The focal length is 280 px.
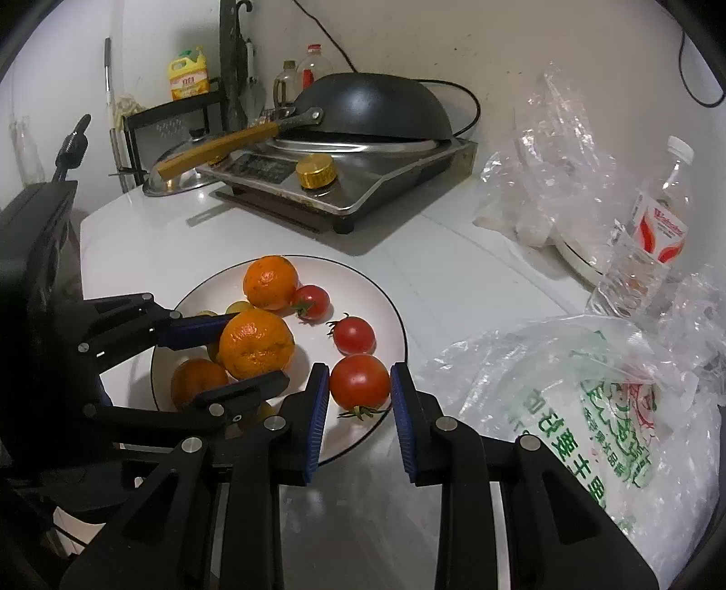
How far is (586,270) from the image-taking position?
0.849 ft

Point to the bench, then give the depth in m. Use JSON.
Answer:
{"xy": [453, 282], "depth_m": 0.270}

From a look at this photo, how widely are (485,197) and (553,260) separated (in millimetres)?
127

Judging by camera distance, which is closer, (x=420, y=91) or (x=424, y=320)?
(x=424, y=320)

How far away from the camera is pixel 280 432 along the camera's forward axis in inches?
2.88

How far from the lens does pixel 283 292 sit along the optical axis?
20.0cm

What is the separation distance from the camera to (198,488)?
0.049 m

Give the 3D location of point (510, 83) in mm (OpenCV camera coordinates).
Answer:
(298, -420, 368)

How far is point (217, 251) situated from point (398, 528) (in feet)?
1.046

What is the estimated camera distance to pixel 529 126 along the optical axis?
0.785ft

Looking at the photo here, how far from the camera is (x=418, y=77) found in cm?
47.4

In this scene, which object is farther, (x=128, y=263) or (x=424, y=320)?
(x=128, y=263)

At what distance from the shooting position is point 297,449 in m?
0.070

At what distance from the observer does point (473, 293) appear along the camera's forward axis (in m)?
0.257

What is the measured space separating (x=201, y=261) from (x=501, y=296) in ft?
1.071

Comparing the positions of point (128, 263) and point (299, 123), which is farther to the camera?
point (299, 123)

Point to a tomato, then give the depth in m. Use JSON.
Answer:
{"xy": [360, 381], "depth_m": 0.113}

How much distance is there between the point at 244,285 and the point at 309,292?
2.06 inches

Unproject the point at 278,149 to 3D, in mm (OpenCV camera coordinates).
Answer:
(-111, -205, 337)

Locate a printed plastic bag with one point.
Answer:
(589, 409)
